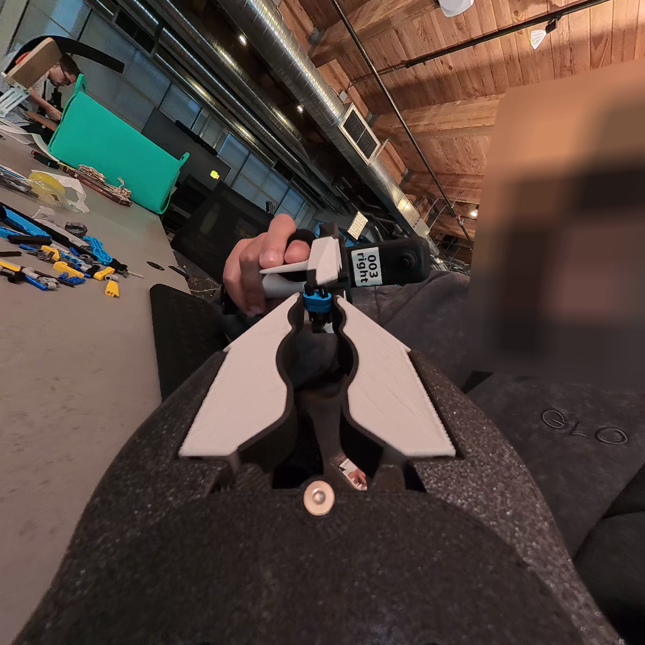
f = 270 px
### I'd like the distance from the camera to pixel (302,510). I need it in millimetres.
50 mm

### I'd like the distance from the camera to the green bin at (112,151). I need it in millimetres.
1075 mm

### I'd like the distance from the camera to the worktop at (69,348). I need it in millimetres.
238 mm

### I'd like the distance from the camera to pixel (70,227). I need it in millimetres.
456 mm

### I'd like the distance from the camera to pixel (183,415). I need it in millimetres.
72 mm

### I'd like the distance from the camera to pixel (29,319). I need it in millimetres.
240 mm

